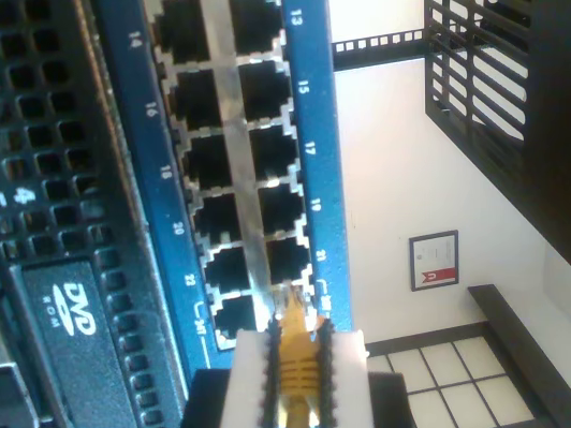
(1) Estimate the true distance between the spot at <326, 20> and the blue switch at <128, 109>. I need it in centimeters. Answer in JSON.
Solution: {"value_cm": 4.3}
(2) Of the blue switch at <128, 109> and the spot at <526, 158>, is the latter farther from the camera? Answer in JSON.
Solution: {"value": true}
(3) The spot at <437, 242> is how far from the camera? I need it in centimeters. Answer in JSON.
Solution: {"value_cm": 441.4}
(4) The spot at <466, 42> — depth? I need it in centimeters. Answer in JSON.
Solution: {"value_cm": 47.8}
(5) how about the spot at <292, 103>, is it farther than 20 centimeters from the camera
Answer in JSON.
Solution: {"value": false}
